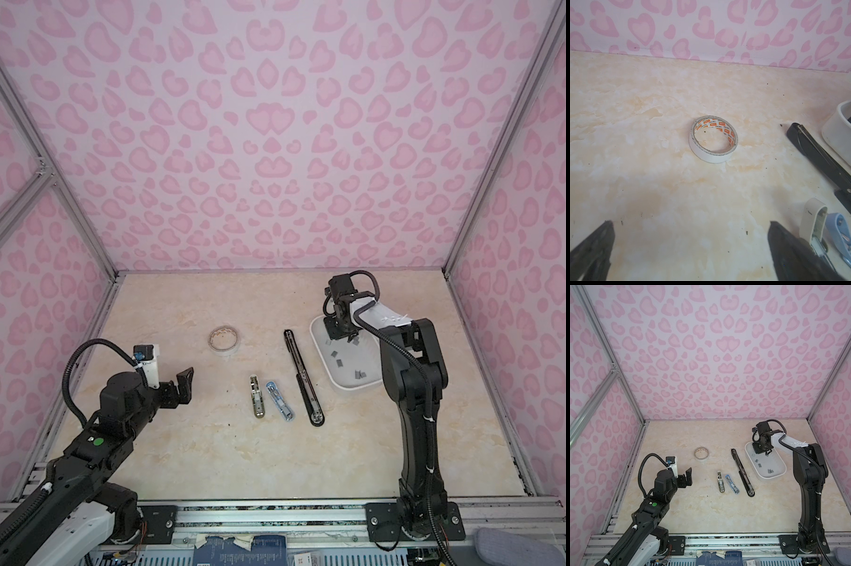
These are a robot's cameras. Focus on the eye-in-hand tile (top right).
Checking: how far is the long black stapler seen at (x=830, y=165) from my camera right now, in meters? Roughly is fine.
0.32
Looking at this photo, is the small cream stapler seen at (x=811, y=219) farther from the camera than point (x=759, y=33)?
no
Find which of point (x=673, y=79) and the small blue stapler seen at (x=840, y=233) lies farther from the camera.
point (x=673, y=79)
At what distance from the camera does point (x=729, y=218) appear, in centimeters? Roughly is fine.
24
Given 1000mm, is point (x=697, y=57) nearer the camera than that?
yes
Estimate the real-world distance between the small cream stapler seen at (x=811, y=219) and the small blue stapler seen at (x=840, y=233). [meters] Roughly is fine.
0.05
